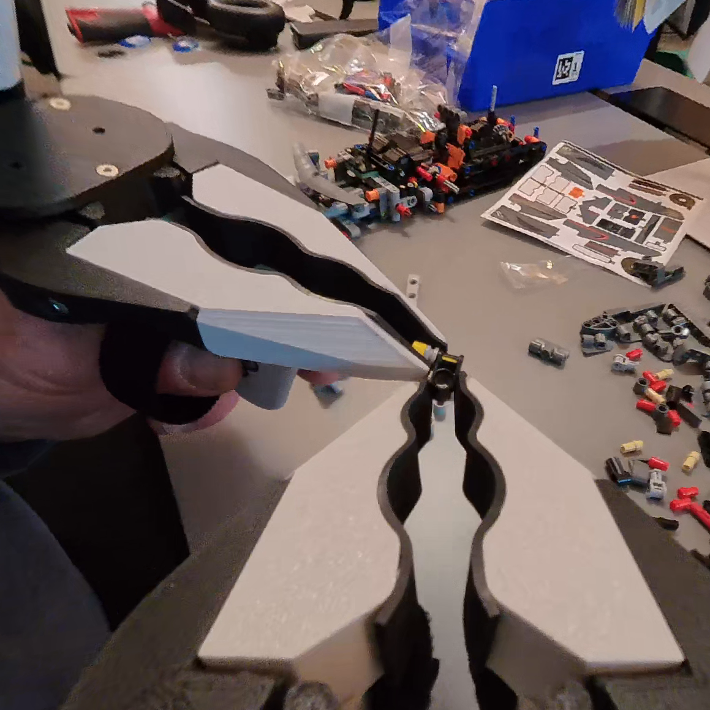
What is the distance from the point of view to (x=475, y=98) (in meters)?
0.592

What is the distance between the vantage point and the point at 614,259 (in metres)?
0.374

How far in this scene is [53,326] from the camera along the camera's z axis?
0.179 meters

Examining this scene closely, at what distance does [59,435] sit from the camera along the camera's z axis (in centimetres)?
22.2

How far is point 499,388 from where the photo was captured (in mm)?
288

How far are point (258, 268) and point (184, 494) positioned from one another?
13.1cm

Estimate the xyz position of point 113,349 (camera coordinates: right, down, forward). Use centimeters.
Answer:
(-7.0, 0.1, 16.7)

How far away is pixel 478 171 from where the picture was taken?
1.526 ft

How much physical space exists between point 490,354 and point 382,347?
0.183m

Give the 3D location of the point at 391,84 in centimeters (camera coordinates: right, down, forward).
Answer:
(5.0, -28.4, 58.5)

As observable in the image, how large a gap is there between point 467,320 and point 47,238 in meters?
0.239

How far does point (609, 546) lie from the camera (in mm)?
70

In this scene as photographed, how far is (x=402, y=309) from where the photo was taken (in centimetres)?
15.5

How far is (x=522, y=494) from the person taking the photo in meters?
0.083

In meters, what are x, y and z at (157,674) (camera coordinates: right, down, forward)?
(-0.024, 0.040, 0.061)
